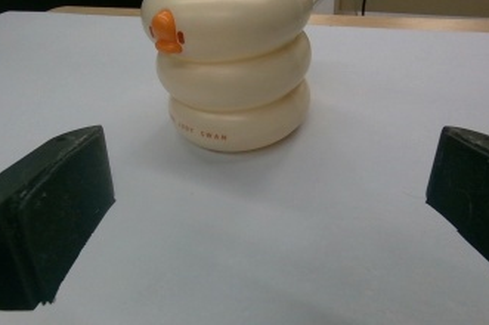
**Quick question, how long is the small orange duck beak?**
2.1 centimeters

